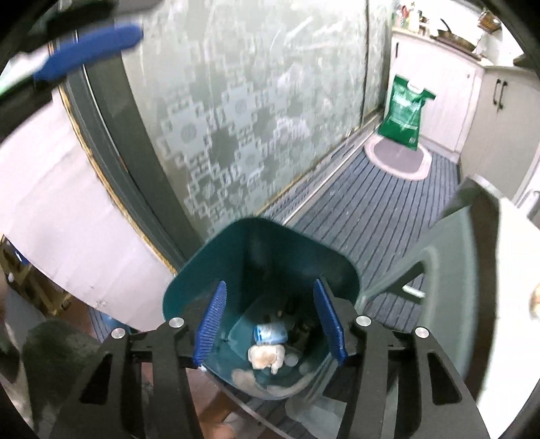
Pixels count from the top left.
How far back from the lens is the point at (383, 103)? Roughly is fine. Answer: 110 cm
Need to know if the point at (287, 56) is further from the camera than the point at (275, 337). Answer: No
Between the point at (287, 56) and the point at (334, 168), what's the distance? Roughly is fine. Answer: 50 cm
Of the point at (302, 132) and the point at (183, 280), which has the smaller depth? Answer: The point at (183, 280)
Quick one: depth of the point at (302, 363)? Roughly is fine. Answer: 40 cm
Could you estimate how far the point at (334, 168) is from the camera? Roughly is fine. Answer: 76 cm
